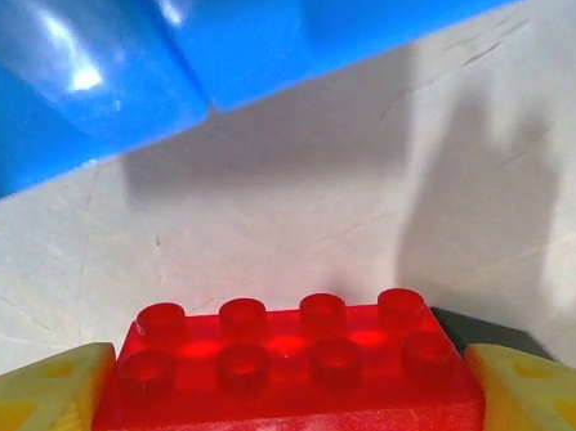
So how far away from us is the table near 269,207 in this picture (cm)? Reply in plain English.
In camera coordinates, the table near 269,207 has a depth of 12.1 cm.
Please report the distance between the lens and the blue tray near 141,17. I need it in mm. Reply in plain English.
The blue tray near 141,17 has a depth from the camera of 46 mm.
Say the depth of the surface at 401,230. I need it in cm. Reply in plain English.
From where the picture was taken, the surface at 401,230 is about 12.6 cm away.
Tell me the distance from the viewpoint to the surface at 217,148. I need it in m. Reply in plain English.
In camera coordinates, the surface at 217,148 has a depth of 0.115 m.
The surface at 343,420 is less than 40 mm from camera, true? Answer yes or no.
No.
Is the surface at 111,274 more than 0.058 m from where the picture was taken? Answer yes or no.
Yes.
